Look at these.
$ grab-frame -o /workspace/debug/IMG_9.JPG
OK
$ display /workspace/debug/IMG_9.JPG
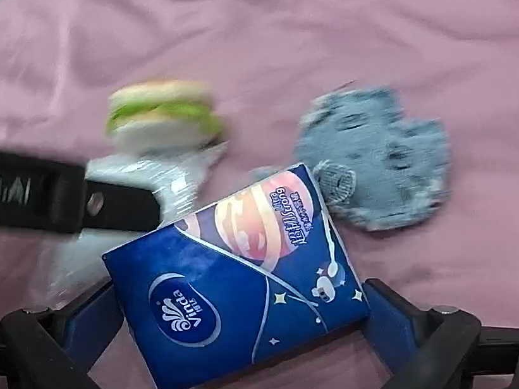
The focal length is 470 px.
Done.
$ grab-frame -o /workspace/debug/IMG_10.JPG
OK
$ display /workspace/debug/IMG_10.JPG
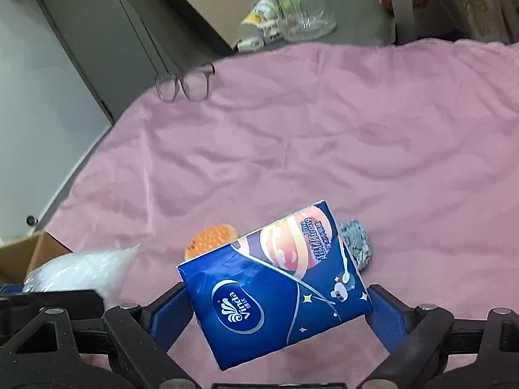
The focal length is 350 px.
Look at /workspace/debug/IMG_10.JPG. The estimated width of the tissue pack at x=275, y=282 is 4.6 cm.
